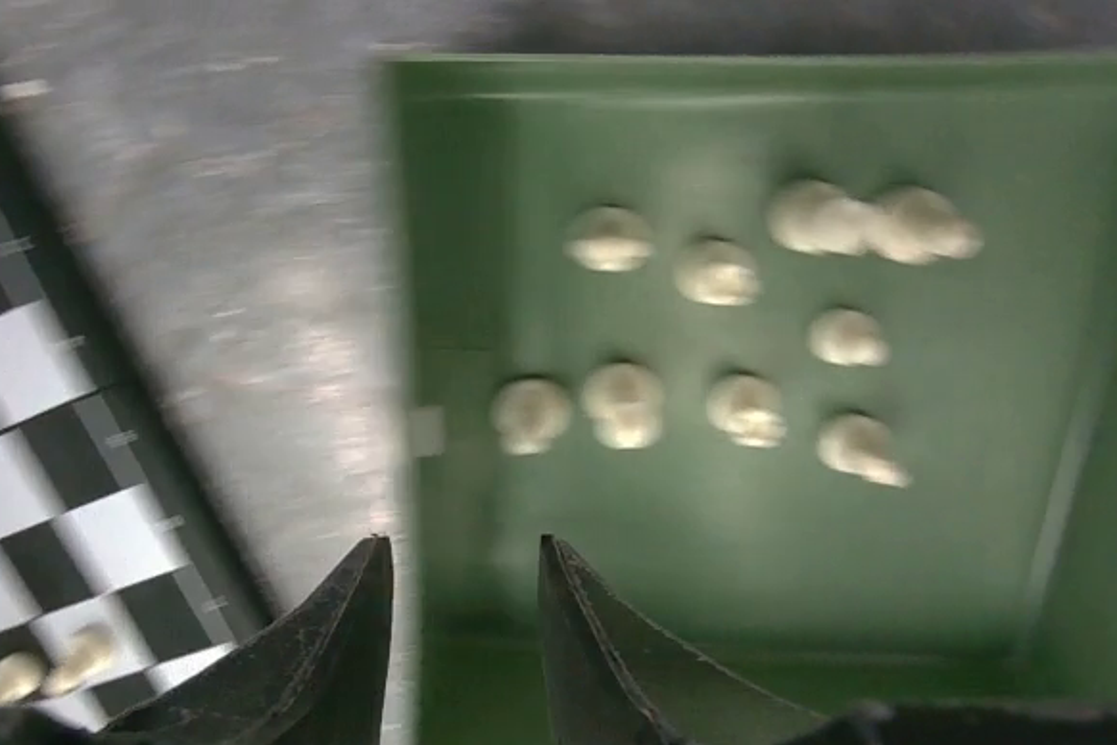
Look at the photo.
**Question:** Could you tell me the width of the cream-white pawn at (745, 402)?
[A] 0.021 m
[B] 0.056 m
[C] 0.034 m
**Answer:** A

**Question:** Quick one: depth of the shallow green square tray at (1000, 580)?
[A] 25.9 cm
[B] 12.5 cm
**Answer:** A

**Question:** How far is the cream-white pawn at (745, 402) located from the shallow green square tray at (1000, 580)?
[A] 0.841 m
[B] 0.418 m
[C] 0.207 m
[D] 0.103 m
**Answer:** D

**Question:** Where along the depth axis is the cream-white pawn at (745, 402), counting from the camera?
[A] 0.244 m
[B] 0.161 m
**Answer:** A

